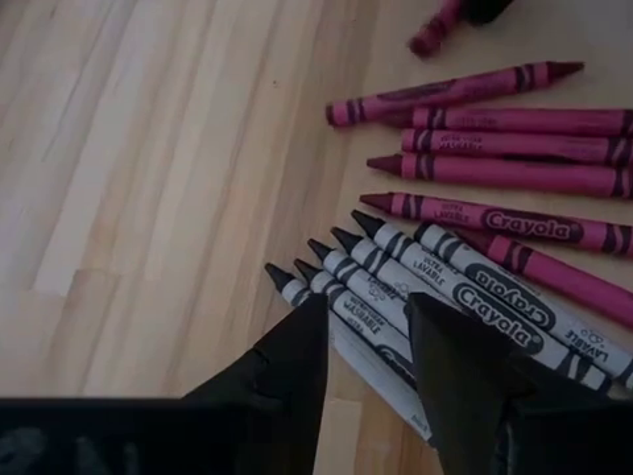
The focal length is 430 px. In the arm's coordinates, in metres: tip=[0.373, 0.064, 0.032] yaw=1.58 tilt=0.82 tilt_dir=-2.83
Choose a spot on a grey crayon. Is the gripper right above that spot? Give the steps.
Grey crayon: at (368, 288)
Going straight down, the gripper lands at: (395, 334)
Gap right in the picture: about -0.008 m
Gap up in the picture: about 0.016 m
Picture right, in the arm's axes = (cos(yaw), sin(yaw)) = (cos(1.58), sin(1.58)) = (-0.009, 1.000)
Picture up, in the arm's axes = (-sin(yaw), cos(yaw)) = (-1.000, -0.009)
Move = gap right * picture right + gap up * picture up = -0.008 * (-0.009, 1.000) + 0.016 * (-1.000, -0.009) = (-0.016, -0.008) m
Target = tip + move = (0.373, 0.064) + (-0.016, -0.008) = (0.357, 0.056) m
Length of the move = sqrt((-0.016)^2 + (-0.008)^2) = 0.018 m
Lined up (within 0.02 m)? 0.018 < 0.02, so yes
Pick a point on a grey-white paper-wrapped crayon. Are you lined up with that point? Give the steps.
Grey-white paper-wrapped crayon: at (450, 283)
Going straight down, the gripper lands at: (395, 334)
Gap right in the picture: about 0.018 m
Gap up in the picture: about 0.015 m
Picture right, in the arm's axes = (cos(yaw), sin(yaw)) = (cos(1.58), sin(1.58)) = (-0.009, 1.000)
Picture up, in the arm's axes = (-sin(yaw), cos(yaw)) = (-1.000, -0.009)
Move = gap right * picture right + gap up * picture up = 0.018 * (-0.009, 1.000) + 0.015 * (-1.000, -0.009) = (-0.015, 0.018) m
Target = tip + move = (0.373, 0.064) + (-0.015, 0.018) = (0.358, 0.082) m
Length of the move = sqrt((-0.015)^2 + 0.018^2) = 0.023 m
Lined up (within 0.02 m)? 0.023 >= 0.02, so no
